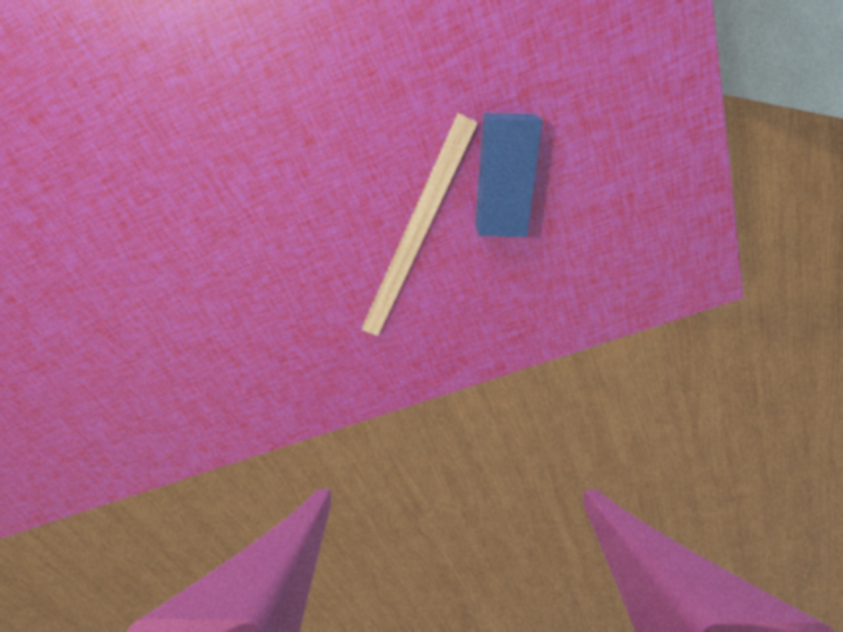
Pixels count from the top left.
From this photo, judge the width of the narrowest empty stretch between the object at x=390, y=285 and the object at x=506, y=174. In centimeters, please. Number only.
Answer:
0.5
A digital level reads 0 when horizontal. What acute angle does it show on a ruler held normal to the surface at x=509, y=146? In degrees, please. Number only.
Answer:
90
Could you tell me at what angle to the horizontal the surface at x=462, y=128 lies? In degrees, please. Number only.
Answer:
1
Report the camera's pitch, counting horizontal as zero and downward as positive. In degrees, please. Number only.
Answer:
61
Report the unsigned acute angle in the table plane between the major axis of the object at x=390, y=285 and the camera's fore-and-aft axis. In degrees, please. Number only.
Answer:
25
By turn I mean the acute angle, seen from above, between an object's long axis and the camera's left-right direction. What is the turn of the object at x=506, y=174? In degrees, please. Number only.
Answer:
89
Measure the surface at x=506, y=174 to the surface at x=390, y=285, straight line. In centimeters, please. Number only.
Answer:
14.5
